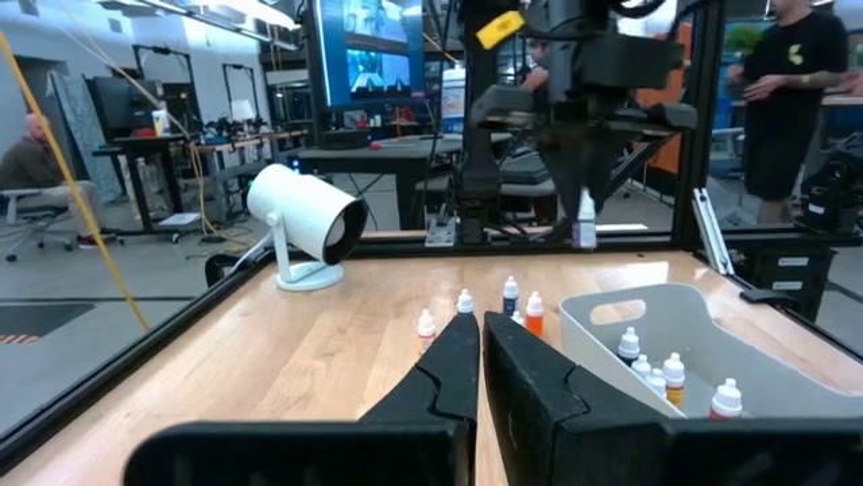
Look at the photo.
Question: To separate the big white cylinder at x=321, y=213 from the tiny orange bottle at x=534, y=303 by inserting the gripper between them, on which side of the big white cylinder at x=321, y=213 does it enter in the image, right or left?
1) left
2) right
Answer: 2

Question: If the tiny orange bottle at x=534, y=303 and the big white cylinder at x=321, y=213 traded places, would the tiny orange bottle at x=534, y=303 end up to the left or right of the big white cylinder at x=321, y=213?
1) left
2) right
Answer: 1

